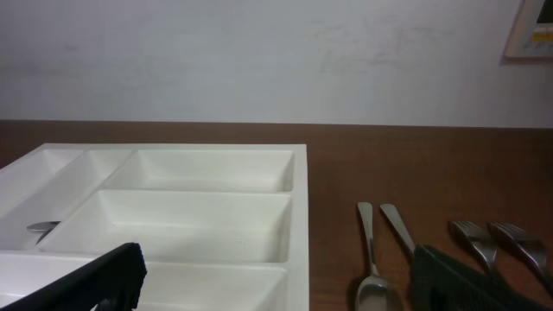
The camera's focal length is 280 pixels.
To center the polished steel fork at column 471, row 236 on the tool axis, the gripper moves 21.7 centimetres to the right and 13.9 centimetres down.
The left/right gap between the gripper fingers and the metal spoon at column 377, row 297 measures 9.5 centimetres to the right.
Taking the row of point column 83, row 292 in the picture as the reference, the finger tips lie above it.
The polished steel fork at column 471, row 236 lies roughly 31.0 centimetres from the fingertips.
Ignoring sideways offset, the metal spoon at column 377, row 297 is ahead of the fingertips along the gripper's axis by 10.9 centimetres.
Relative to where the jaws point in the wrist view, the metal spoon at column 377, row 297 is 15.7 centimetres down.
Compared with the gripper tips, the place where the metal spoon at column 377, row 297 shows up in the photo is lower.
